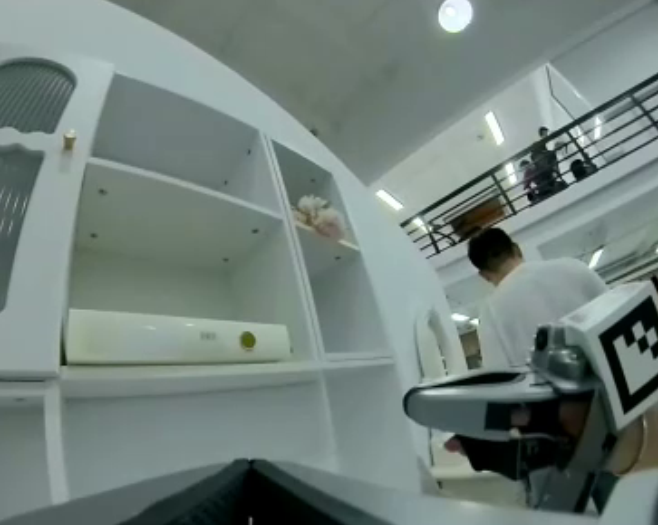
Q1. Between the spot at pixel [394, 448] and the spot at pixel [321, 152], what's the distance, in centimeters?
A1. approximately 159.8 centimeters

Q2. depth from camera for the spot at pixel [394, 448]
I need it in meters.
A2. approximately 0.584 meters

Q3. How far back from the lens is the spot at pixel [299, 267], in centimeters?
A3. approximately 53.8 centimeters

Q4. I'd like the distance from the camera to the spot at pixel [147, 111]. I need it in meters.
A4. approximately 0.520 meters

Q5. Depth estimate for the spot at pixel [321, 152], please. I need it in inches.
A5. approximately 67.6 inches

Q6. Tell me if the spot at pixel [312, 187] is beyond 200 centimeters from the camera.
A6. no

